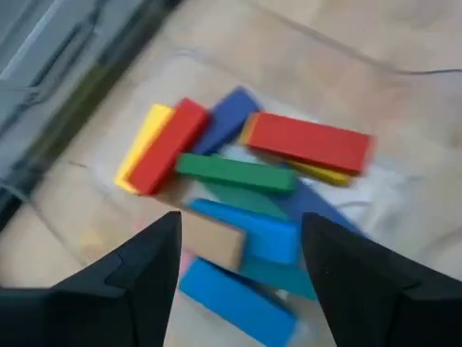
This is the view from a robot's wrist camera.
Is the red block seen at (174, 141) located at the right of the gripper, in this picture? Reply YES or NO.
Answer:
NO.
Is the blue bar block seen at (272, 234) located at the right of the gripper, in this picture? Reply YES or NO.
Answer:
YES.
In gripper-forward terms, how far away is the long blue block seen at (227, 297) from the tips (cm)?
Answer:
Around 5.6 centimetres.
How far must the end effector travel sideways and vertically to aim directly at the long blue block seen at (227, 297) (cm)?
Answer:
0.1 centimetres to the left; 7.9 centimetres down.
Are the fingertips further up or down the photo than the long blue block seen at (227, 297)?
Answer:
Up.
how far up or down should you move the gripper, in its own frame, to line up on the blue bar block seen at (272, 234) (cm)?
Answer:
4.1 centimetres down.
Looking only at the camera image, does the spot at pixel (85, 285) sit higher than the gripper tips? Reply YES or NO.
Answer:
NO.
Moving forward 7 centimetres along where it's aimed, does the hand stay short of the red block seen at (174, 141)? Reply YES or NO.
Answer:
YES.
